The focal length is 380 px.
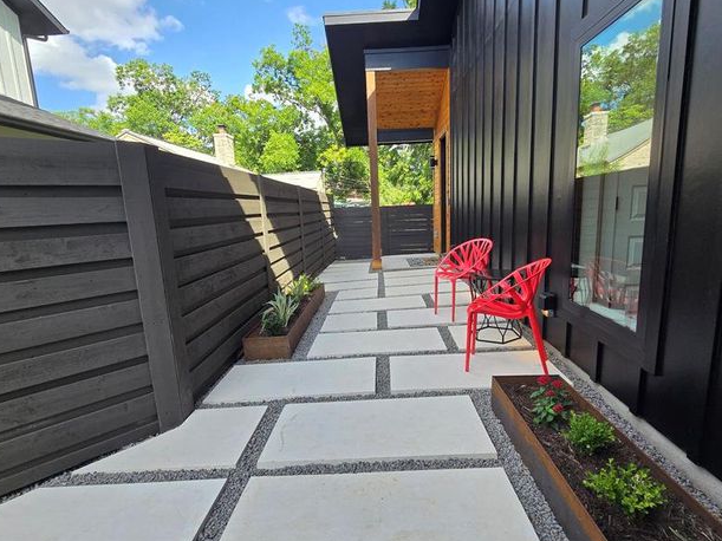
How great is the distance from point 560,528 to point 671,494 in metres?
0.36

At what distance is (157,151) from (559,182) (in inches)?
91.4

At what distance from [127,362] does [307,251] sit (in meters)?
4.18

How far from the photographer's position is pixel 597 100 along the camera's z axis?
2077 mm

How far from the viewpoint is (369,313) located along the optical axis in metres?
4.05

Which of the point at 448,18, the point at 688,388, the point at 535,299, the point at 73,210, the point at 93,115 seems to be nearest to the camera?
the point at 688,388

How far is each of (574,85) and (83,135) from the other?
3.27 m

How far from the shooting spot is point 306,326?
363 cm

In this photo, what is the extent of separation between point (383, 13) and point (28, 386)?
628 centimetres

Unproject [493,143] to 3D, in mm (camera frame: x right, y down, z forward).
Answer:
(1351, -1285, 3935)

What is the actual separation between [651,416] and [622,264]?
719mm

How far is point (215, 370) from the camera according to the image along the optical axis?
8.29ft

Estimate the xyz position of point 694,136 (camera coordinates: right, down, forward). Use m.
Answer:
(1.19, -0.47, 1.37)

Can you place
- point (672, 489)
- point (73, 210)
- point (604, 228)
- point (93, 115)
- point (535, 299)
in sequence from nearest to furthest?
point (672, 489) → point (73, 210) → point (604, 228) → point (535, 299) → point (93, 115)

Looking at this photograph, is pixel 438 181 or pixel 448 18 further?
pixel 438 181

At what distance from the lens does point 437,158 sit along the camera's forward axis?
9384mm

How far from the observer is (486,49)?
4.14 meters

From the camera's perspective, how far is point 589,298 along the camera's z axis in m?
2.15

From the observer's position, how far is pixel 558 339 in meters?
2.61

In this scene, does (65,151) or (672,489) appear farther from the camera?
(65,151)

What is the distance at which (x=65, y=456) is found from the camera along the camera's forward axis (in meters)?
1.67

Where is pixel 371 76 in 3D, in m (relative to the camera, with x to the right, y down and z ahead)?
(0.19, -3.28, 6.61)

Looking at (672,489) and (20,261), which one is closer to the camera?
(672,489)
